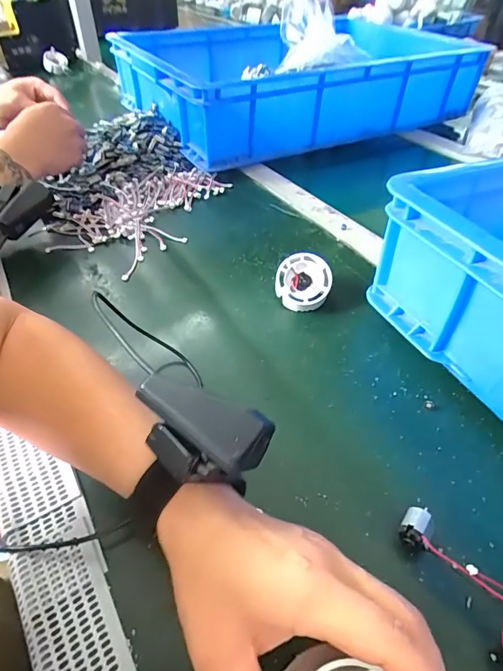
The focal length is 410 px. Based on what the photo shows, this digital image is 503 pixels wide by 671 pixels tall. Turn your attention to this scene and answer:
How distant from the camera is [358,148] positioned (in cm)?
71.0

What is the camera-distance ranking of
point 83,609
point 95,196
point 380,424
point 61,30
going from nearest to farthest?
point 83,609 → point 380,424 → point 95,196 → point 61,30

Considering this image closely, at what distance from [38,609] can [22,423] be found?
4.46 inches

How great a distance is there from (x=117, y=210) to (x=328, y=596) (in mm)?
532

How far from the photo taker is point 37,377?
0.268 m

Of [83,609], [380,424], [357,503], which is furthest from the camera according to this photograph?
[380,424]

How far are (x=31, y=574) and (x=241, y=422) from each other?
19.1 cm

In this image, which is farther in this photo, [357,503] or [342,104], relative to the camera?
[342,104]

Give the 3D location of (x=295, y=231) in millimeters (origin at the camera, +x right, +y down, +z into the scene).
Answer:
(55, -130, 518)

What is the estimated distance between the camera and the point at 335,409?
35.0cm

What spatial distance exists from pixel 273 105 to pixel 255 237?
0.734ft

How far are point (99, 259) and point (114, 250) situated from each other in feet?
0.075

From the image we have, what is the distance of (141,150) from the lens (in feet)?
2.132

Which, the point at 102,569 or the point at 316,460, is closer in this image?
the point at 102,569

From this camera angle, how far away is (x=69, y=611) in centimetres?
25.5

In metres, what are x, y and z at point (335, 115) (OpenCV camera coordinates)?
(0.159, -0.413, 0.775)

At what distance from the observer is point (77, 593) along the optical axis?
0.261 metres

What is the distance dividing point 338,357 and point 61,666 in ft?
0.970

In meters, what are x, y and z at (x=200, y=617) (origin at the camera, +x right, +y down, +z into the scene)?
(-0.021, 0.116, 0.171)

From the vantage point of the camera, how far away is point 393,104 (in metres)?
0.747

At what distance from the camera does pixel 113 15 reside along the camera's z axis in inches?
55.49

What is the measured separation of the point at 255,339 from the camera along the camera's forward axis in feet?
1.333

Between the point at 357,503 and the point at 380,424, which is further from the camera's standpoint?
the point at 380,424
